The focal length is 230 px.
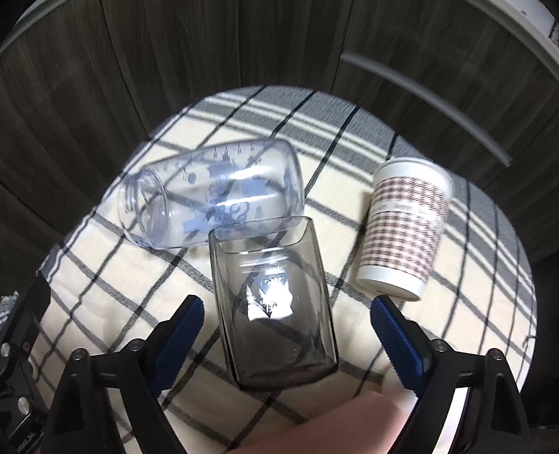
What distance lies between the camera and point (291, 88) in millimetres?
285

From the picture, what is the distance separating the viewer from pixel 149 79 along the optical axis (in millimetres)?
470

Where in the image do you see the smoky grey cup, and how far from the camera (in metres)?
(274, 303), 0.110 metres

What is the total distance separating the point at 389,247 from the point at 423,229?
28mm

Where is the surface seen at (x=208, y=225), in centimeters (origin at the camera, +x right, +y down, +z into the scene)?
(-4.4, -0.1, 13.7)

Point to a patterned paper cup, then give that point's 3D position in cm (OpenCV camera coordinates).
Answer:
(402, 232), at (8.1, 0.3, 13.6)

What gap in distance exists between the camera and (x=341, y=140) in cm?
24.2

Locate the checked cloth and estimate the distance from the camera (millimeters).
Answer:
[108,277], 159 millimeters

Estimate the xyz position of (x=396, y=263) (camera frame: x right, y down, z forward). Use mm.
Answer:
(74, 23, 131)

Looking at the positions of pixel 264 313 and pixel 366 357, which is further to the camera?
pixel 366 357

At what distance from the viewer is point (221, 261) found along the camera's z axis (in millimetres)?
118

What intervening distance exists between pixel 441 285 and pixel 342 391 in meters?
0.13

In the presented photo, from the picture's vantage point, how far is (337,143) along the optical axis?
240 millimetres

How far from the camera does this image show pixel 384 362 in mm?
146

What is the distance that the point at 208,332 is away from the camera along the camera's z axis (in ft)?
0.50

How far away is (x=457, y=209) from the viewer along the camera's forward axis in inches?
8.33

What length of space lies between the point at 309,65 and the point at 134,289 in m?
0.75

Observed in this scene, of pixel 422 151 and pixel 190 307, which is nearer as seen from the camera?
pixel 190 307

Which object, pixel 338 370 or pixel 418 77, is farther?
pixel 418 77

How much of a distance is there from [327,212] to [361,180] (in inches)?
2.20
